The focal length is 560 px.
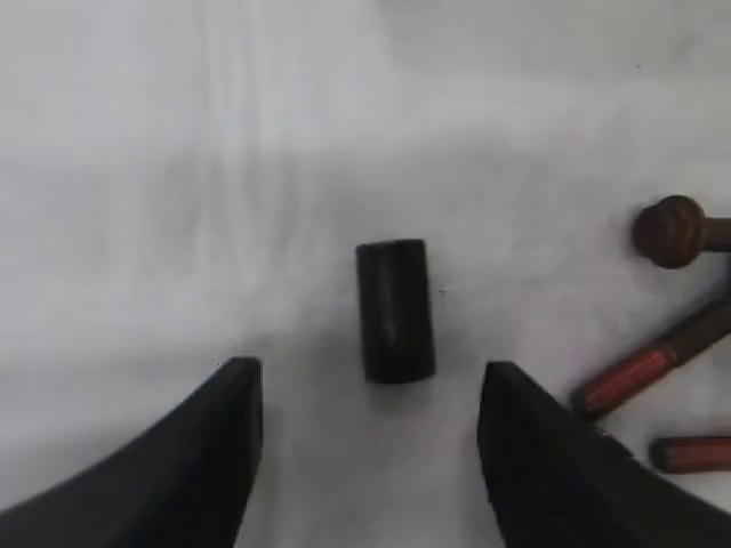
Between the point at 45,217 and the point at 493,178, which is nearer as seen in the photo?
the point at 45,217

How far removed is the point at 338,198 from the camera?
0.15 metres

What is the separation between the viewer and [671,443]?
15.8 centimetres

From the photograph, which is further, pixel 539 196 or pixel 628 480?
pixel 539 196

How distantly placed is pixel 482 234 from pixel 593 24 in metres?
0.07

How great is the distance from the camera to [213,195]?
145mm

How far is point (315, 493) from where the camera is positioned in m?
0.14

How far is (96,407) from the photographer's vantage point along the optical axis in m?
0.14

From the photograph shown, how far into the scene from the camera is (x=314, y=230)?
0.489 feet

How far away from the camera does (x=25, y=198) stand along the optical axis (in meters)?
0.14

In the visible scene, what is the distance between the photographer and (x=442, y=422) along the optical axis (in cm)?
15.1

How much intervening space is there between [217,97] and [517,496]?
0.379ft

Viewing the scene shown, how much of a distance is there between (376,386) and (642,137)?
109mm

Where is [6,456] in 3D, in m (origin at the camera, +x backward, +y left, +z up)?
(-0.130, 0.082, -0.047)

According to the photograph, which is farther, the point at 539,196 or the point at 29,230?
the point at 539,196

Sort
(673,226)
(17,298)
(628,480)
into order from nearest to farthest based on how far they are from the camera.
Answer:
(628,480)
(17,298)
(673,226)

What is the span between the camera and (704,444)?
0.518ft

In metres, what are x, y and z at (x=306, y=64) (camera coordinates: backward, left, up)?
(-0.152, 0.016, 0.050)

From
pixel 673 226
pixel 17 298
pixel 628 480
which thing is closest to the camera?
pixel 628 480

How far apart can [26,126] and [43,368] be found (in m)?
0.06

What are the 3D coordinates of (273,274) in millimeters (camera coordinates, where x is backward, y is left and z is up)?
(-146, 24, -7)

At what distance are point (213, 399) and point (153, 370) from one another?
5.1cm

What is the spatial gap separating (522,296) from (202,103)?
0.331 feet
